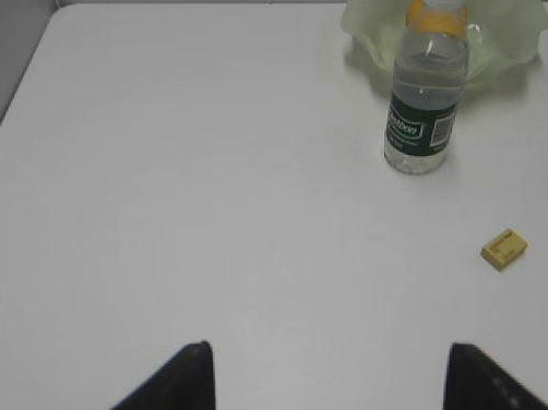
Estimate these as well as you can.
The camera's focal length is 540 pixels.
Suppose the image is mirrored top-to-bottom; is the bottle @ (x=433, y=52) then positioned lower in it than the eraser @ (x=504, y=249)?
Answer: yes
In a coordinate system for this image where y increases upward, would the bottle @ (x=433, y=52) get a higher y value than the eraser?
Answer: yes
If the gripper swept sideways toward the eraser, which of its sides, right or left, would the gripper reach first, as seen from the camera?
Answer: left
